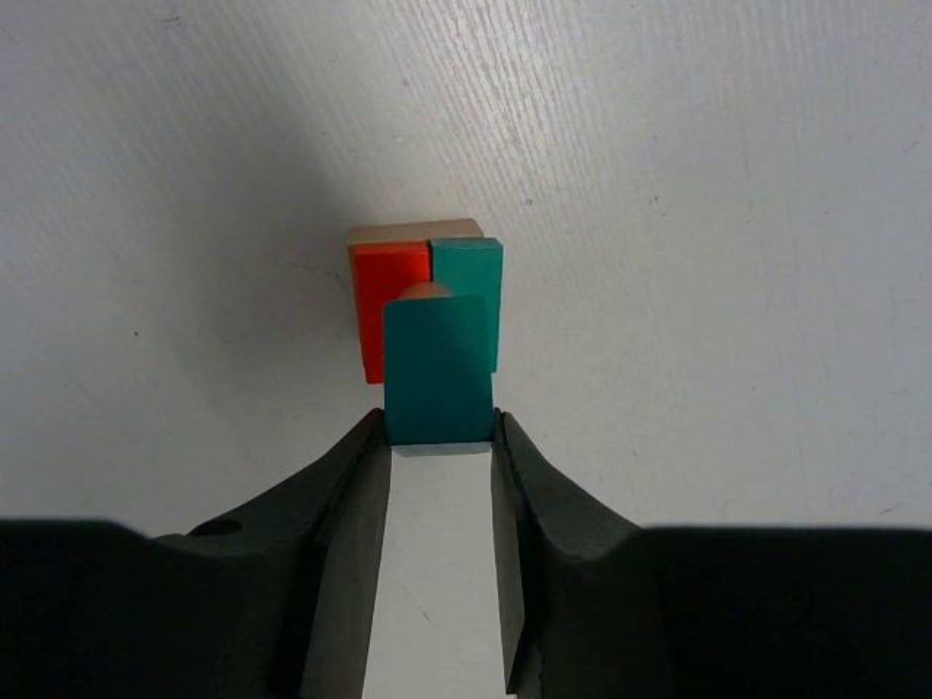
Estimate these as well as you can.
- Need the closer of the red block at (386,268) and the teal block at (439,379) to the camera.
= teal block
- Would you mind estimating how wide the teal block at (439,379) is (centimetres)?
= 2.4
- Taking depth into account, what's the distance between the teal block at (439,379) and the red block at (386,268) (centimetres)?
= 7.4
